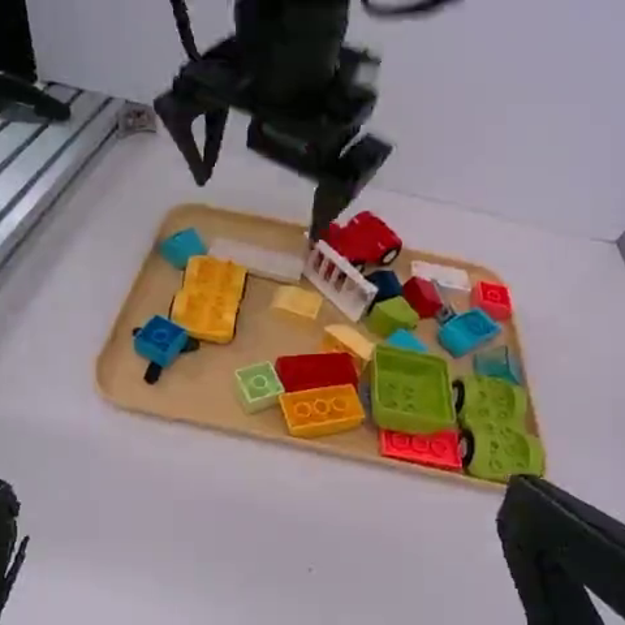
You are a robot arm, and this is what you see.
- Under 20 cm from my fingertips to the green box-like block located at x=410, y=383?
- No
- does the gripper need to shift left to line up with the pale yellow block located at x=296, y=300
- No
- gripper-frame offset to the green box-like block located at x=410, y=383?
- Right: 12.8 cm / down: 16.6 cm / forward: 29.7 cm
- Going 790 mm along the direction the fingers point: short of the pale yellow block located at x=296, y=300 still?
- No
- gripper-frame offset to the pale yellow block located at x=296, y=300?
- Right: 3.3 cm / down: 12.3 cm / forward: 37.4 cm
